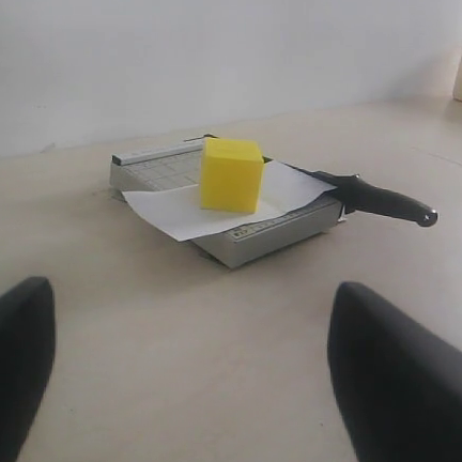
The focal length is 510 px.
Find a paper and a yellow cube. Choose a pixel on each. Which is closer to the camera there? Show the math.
Paper: at (287, 188), depth ≈ 62.3 cm
Yellow cube: at (232, 164), depth ≈ 53.1 cm
Depths: 53.1 < 62.3
Answer: yellow cube
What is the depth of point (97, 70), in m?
0.73
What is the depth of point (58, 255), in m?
0.51
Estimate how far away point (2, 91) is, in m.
0.66
